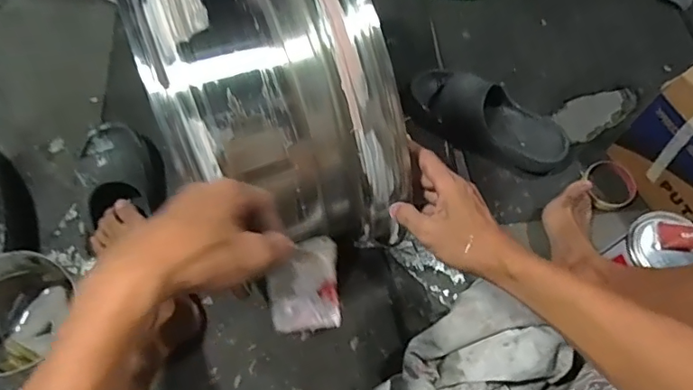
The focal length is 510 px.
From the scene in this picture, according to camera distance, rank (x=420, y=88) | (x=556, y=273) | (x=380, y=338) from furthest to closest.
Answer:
(x=420, y=88), (x=380, y=338), (x=556, y=273)

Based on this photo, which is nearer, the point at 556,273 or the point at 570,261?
the point at 556,273

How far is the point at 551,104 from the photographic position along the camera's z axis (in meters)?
0.93

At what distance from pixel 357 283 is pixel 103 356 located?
534 mm

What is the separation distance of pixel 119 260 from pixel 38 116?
2.450 feet

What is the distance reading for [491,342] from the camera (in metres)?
0.66

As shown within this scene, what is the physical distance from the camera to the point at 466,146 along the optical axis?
2.792 feet

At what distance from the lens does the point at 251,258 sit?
1.046 ft

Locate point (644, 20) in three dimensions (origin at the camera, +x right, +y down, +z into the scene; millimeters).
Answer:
(578, -338, 997)

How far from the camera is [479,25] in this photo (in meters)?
0.96

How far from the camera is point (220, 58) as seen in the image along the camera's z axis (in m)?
0.44

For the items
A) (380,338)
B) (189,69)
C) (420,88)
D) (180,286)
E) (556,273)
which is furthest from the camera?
(420,88)

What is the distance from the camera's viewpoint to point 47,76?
89.3cm

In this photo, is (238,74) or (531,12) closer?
(238,74)

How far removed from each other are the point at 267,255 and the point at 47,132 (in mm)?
718

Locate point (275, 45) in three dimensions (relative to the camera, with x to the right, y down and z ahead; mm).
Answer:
(-64, -134, 463)

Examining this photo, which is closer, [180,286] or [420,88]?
[180,286]

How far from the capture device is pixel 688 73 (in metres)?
0.67

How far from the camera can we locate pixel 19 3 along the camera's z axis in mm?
1003

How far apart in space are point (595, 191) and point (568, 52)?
0.33 m

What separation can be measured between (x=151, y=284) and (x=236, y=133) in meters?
0.21

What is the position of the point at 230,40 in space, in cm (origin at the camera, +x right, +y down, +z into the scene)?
(-10.1, -13.5, 44.9)

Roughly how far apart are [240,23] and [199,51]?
45 millimetres
